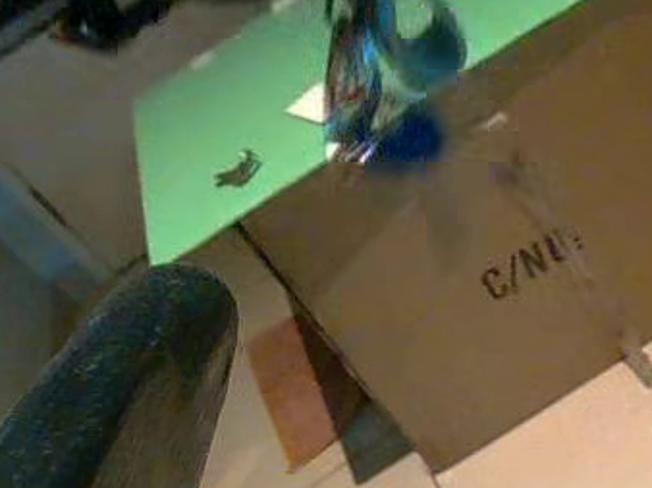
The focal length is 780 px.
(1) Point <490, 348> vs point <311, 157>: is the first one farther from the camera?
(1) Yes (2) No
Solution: (1) Yes
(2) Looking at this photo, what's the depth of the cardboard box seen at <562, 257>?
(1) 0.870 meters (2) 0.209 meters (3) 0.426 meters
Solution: (1) 0.870 meters
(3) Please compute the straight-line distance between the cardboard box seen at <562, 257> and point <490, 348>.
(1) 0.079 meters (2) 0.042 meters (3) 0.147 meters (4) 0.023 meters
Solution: (3) 0.147 meters
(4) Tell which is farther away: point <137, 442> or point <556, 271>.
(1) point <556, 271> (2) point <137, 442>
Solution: (1) point <556, 271>
